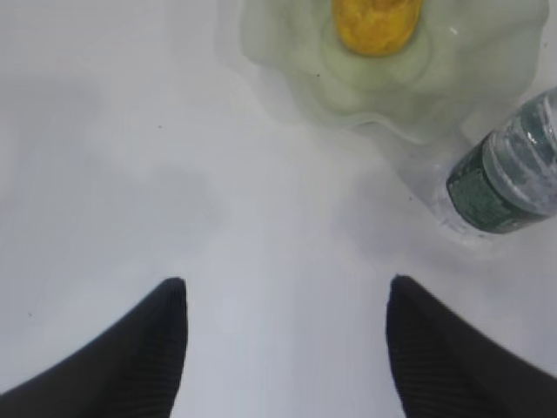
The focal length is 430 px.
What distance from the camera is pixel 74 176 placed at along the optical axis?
32.1cm

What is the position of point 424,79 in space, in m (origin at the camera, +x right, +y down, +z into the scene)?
(0.116, -0.093, 0.344)

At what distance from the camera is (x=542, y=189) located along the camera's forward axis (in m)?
0.213

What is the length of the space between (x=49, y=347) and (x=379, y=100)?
0.972ft

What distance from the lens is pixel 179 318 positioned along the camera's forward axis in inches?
4.41

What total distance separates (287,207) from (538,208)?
0.514 ft

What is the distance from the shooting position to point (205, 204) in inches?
12.43

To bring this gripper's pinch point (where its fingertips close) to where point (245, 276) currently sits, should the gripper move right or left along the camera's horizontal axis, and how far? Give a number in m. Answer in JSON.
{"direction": "left", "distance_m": 0.025}

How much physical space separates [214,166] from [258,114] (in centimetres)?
5.5

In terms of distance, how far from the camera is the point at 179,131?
333 millimetres

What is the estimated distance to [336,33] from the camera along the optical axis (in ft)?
1.151

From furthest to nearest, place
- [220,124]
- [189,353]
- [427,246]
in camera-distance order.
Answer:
[220,124] → [427,246] → [189,353]

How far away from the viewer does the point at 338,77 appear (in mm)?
345

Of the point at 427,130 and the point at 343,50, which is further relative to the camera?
the point at 343,50

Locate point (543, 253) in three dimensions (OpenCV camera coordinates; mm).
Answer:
(188, 41, 307)

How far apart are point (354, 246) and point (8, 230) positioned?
0.248 metres

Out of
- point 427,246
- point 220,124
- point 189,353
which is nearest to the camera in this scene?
point 189,353

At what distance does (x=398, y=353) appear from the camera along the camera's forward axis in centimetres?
11.1

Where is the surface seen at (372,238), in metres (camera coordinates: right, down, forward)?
(0.067, 0.031, 0.309)

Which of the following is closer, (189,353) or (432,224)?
(189,353)

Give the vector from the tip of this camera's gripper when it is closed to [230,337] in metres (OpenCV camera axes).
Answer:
(-0.035, 0.063, 0.168)

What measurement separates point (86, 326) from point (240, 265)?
11.0 centimetres

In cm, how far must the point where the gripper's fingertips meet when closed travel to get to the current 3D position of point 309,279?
18.2

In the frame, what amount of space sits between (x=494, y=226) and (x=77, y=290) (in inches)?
10.94

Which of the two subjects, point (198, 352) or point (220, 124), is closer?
point (198, 352)

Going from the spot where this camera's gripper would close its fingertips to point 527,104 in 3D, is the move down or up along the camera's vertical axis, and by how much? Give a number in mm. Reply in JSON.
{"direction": "up", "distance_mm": 78}

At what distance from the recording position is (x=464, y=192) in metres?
0.268
